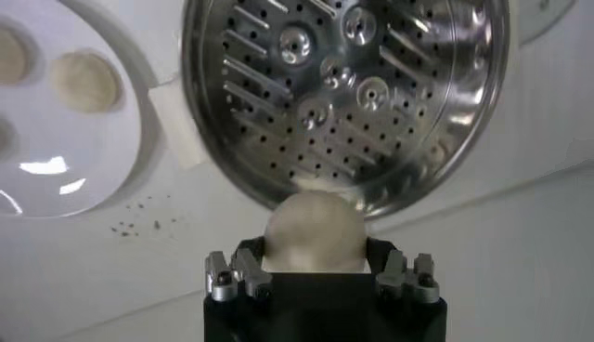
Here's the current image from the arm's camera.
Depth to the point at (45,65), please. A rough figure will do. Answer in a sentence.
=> It's about 42 cm away.
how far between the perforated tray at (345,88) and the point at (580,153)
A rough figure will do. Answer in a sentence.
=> The distance is about 57 cm.
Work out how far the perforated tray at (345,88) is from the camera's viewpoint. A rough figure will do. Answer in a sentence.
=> I'd estimate 35 cm.
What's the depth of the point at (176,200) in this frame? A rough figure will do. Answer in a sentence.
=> Its depth is about 51 cm.
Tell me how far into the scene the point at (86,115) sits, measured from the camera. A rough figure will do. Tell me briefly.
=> Approximately 44 cm.
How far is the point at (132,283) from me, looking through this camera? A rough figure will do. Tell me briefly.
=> Roughly 55 cm.
